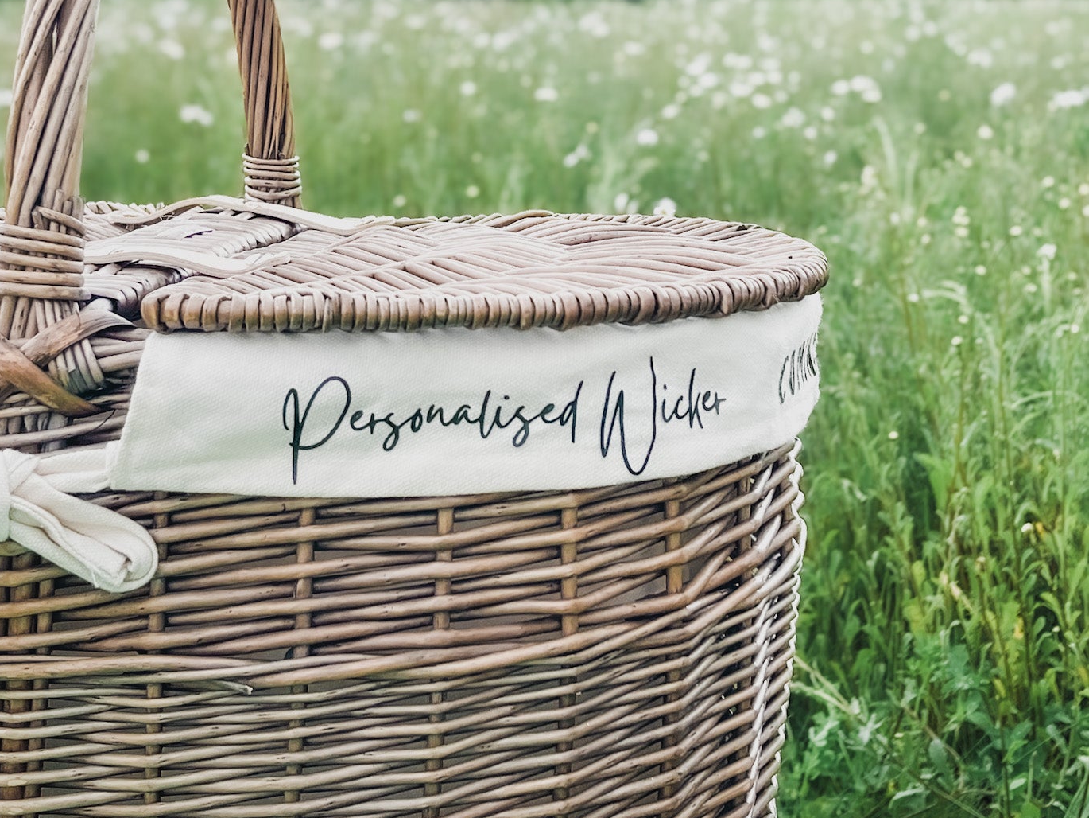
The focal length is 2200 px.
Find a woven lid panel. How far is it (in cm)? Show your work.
Pixel: (494, 274)
Opposite edges: (147, 299), (821, 260)
Size in pixels = √((821 − 147)² + (299 − 260)²) = 675 px
Physical size ≈ 21.0 cm
Distance from the camera = focal length × physical size ÷ size in pixels = 2200 × 21.0 ÷ 675 = 68.4 cm
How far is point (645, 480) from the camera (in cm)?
65.9
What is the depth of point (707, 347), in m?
0.67
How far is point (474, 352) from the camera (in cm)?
63.6
